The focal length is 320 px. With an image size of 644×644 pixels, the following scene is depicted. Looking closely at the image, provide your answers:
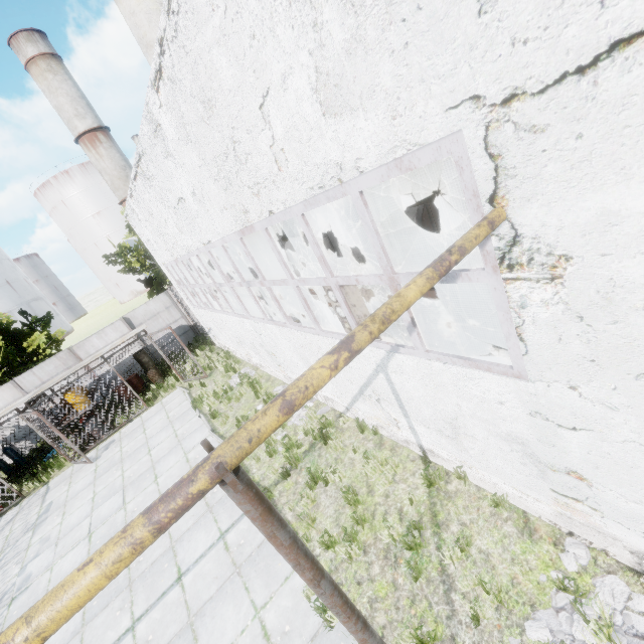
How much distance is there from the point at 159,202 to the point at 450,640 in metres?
11.3

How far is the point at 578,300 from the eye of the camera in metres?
2.47

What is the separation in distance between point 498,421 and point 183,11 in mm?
6256

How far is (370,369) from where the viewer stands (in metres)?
5.78

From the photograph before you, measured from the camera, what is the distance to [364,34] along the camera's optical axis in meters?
2.47

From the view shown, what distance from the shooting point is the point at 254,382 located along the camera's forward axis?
11867 mm

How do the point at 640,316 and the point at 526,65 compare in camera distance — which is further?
the point at 640,316

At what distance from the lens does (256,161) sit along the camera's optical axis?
15.0 ft

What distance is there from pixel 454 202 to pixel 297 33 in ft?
30.1

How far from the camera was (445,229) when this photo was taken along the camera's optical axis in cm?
1057

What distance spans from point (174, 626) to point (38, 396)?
13.0 metres

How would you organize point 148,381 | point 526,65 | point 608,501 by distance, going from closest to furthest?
point 526,65 < point 608,501 < point 148,381

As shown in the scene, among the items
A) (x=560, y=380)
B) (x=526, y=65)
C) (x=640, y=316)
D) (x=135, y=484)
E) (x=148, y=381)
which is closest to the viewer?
(x=526, y=65)

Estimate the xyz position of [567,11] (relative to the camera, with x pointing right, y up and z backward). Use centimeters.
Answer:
(127, 161, -167)

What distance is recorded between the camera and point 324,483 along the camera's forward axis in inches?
262

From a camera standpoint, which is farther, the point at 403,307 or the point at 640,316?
the point at 640,316

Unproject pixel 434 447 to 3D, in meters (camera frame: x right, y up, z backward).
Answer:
(2.00, -2.23, -5.73)

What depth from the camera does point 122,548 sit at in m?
1.24

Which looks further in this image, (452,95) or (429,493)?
(429,493)

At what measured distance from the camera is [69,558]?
8.52 metres

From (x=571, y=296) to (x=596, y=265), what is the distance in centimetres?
32

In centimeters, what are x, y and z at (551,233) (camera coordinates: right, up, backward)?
(167, 64, -233)

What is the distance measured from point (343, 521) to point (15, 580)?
32.3ft
